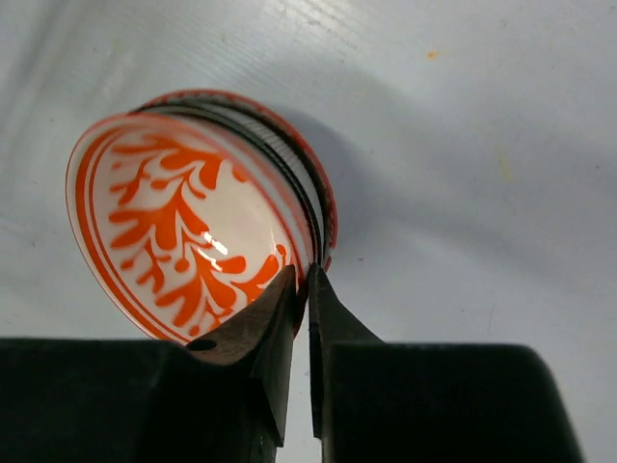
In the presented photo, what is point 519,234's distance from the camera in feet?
0.701

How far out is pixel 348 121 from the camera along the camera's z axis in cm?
20.4

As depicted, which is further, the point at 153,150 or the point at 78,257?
the point at 78,257

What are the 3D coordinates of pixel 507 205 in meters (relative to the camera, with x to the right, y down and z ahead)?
(0.106, -0.013, 0.209)

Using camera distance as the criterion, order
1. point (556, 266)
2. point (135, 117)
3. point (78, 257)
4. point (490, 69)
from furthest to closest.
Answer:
1. point (78, 257)
2. point (556, 266)
3. point (490, 69)
4. point (135, 117)

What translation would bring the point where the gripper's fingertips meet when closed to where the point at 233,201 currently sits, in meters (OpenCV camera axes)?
(-0.035, -0.033, 0.038)

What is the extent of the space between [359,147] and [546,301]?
0.147 m

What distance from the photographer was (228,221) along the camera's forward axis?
0.192 metres

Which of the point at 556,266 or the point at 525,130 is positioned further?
the point at 556,266

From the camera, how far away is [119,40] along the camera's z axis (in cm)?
20.6

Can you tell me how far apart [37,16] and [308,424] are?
325 mm

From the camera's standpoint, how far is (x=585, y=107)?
18.4cm

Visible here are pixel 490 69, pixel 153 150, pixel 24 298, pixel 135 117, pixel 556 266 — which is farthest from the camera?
pixel 24 298

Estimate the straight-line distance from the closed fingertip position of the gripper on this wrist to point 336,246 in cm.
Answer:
8.7

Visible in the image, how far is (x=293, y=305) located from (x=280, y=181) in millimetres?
45

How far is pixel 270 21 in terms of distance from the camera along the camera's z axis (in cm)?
19.1

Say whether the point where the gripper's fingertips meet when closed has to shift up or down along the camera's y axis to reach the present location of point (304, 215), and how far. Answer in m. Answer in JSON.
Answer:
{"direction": "up", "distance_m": 0.024}

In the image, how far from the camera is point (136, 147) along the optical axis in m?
0.158

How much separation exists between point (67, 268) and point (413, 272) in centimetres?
24.7

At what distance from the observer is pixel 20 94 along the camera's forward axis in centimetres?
22.8

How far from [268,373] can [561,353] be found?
22.9cm

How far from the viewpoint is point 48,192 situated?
25.3 cm

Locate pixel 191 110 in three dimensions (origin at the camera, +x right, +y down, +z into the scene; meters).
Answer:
(-0.048, -0.046, 0.146)

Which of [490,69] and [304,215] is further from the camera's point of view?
[490,69]

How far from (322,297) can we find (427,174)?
129mm

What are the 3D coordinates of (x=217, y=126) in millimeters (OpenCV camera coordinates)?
(-37, -38, 141)

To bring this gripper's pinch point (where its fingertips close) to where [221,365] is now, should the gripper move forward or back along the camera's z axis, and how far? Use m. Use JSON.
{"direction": "back", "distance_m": 0.098}
